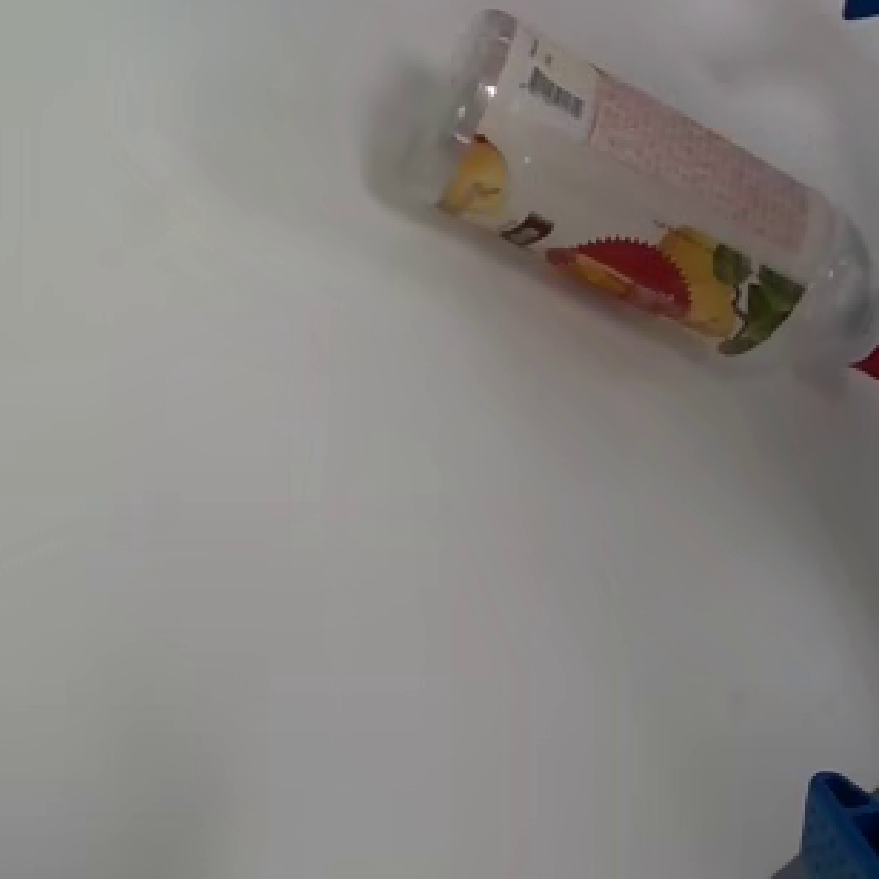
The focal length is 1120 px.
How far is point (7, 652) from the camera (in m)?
0.30
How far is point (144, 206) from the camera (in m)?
0.37
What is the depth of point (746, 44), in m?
0.52
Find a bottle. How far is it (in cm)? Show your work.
Location: (592, 181)
Edges: (633, 309), (729, 141)
Size in pixels = √((729 − 633)² + (309 − 141)²) = 193 px
Actual size ≈ 6.6 cm
Distance = focal length × actual size / size in pixels = 1120 × 6.6 / 193 = 38.3 cm
